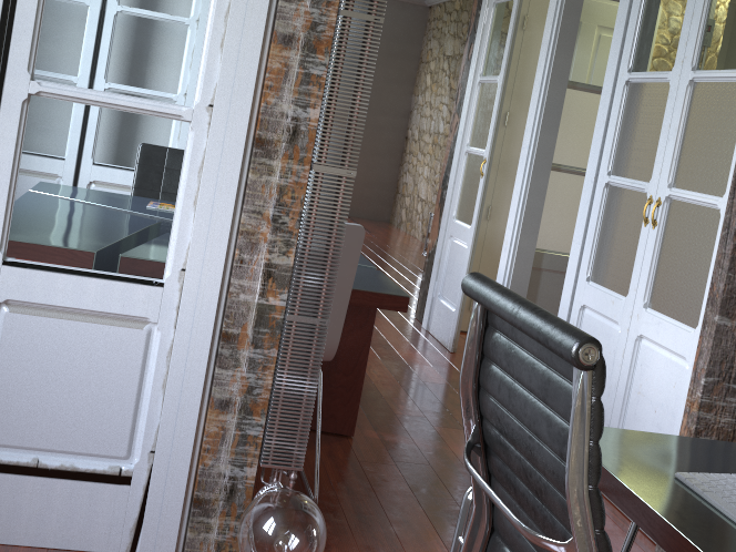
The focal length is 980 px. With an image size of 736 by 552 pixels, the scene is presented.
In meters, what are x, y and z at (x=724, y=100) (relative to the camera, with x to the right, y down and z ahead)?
(1.22, -0.60, 3.33)

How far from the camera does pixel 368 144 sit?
1237 centimetres

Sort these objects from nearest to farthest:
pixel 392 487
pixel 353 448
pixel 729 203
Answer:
pixel 729 203, pixel 392 487, pixel 353 448

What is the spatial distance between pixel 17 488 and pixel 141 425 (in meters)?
0.34

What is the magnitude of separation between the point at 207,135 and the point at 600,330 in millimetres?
2119

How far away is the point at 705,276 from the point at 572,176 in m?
1.85

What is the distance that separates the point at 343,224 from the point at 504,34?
341 centimetres

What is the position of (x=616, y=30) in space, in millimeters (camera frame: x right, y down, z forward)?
(1063, -1047, 4134)

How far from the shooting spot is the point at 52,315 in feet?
8.16

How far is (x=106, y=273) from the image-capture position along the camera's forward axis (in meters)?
2.50

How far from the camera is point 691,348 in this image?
333 centimetres

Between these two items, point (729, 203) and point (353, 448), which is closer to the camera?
point (729, 203)

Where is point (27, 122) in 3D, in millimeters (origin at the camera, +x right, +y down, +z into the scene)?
(-842, -378, 2387)

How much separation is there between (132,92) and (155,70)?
3.2 inches

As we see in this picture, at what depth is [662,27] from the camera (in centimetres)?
381

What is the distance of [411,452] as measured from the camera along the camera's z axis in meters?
3.87

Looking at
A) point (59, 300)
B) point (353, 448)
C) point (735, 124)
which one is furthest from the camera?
point (353, 448)

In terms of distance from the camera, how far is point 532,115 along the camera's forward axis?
494cm

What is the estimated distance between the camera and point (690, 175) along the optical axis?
11.4 ft

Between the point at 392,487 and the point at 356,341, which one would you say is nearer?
the point at 392,487

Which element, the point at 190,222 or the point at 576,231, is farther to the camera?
the point at 576,231

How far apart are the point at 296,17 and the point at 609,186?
6.74ft

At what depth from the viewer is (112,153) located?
8.01 ft
